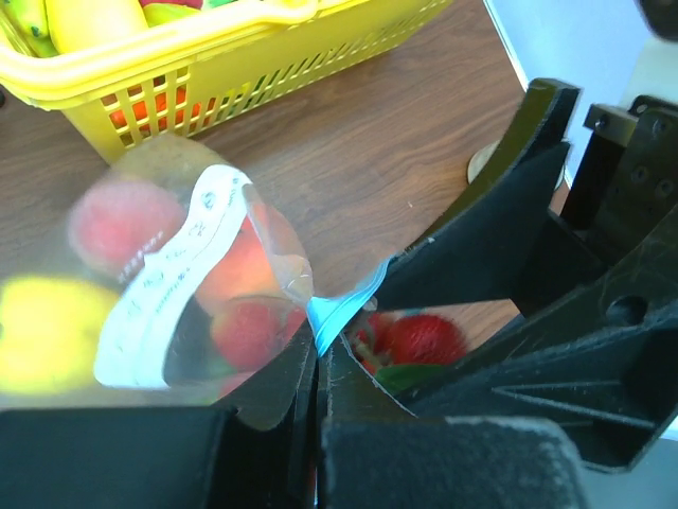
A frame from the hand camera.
Between the spot at [101, 140] and the spot at [285, 432], what's closest to the camera? the spot at [285, 432]
how far apart the spot at [90, 66] and the spot at [304, 360]
No need to be exact. Say it as you would aloud. sixteen centimetres
How much larger is the depth of the spot at [92, 118] than that of the spot at [90, 66]? No need to be exact. Say it as you would aloud. seven centimetres
Estimate depth: the spot at [455, 398]. No need to be exact. Say it as you would aloud. thirteen centimetres
Please report the distance between the lens and the spot at [450, 409]. No need to be exact. Say it as you would aloud. thirteen centimetres
Work out how far the spot at [304, 360] is from the camera's viewpoint. No need to be exact. Say it as you would aloud. ten centimetres
Determine the distance from the spot at [285, 432] to the spot at [455, 398]. No need to be exact. Say it as you would aloud. eight centimetres
